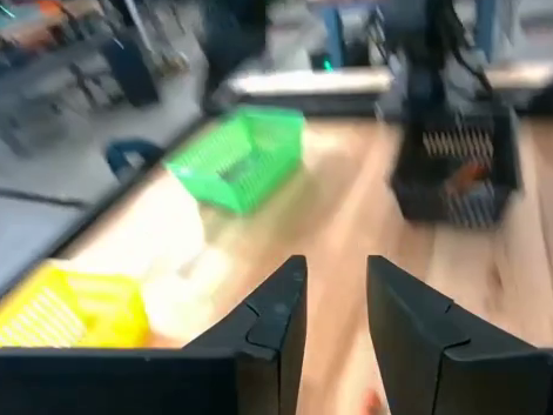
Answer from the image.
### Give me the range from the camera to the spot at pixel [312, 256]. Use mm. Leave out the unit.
371

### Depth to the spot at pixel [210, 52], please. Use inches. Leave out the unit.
12.9

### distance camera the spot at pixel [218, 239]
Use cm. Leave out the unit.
42.5

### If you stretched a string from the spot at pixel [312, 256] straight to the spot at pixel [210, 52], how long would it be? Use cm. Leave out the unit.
20.6

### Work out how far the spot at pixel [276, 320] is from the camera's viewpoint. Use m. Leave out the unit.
0.067

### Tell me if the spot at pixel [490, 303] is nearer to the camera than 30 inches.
Yes.

